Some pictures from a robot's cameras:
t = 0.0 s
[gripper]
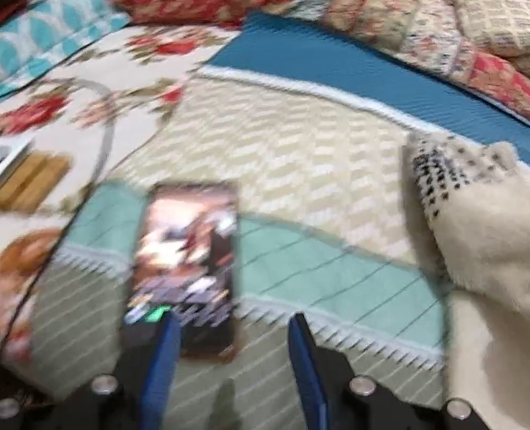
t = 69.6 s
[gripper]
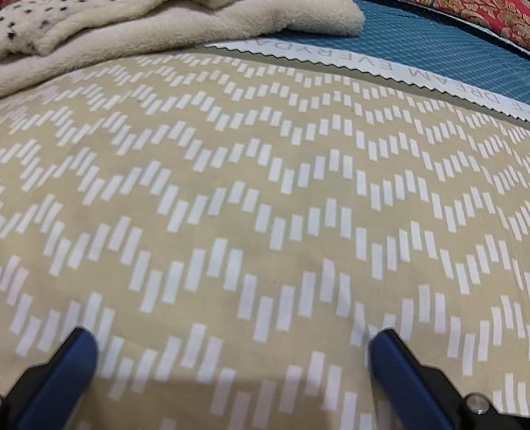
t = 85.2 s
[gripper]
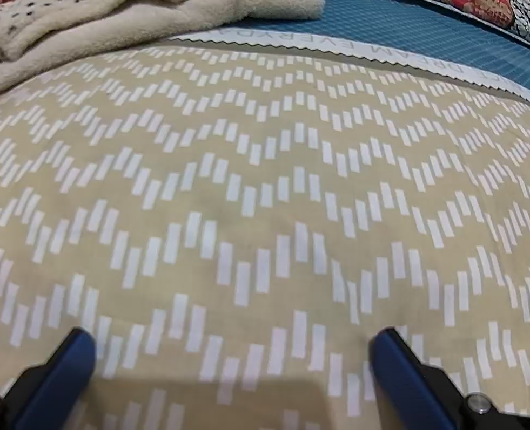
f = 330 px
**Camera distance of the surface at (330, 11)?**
328 mm

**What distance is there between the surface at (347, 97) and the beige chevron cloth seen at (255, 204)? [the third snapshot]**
110 mm

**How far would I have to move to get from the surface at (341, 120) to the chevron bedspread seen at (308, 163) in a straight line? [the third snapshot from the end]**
138 mm

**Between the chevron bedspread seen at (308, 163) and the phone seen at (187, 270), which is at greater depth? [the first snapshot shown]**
the chevron bedspread

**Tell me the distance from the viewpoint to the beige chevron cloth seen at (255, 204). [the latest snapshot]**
134 mm

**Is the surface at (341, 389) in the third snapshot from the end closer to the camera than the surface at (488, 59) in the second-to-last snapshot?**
yes

